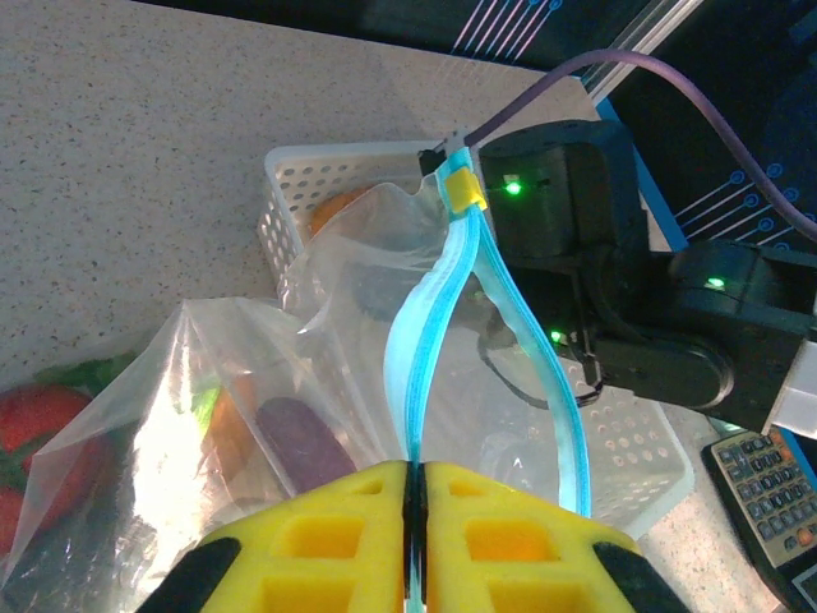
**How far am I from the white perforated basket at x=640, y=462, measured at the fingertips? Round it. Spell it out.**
thirty-nine centimetres

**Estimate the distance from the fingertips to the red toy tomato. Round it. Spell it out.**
twenty-six centimetres

